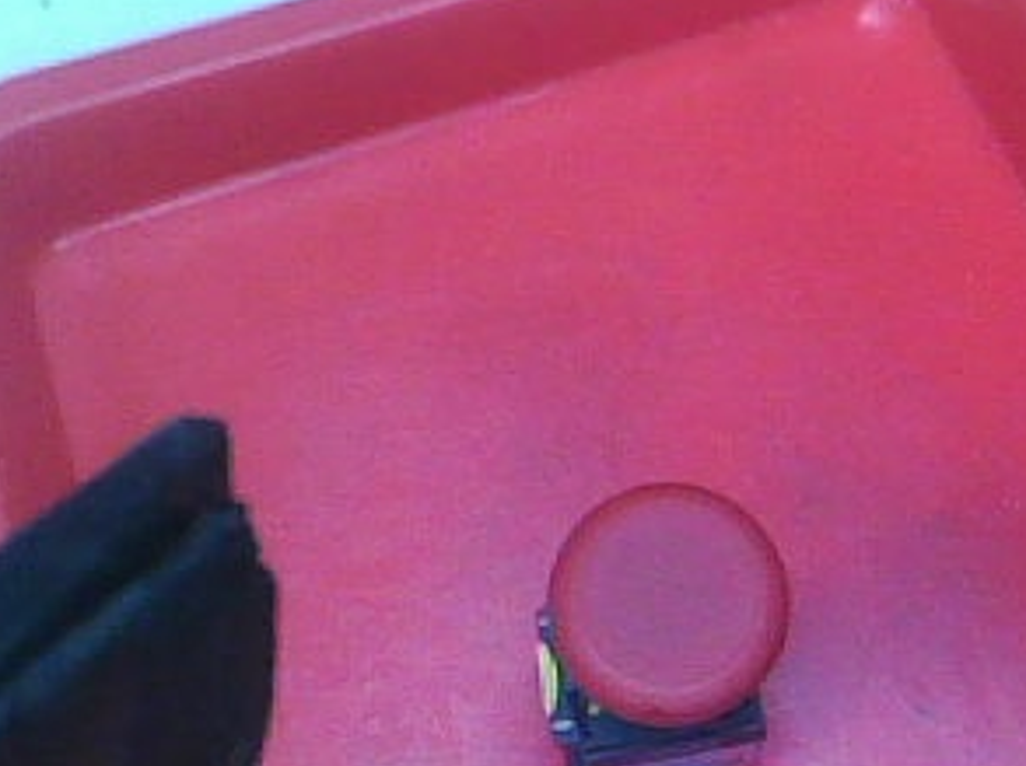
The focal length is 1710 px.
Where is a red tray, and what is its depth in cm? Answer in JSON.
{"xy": [768, 190], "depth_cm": 39.4}
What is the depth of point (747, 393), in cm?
36.8
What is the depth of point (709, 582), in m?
0.271
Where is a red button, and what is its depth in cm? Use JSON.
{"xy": [667, 592], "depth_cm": 27.0}
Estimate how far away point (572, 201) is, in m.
0.389
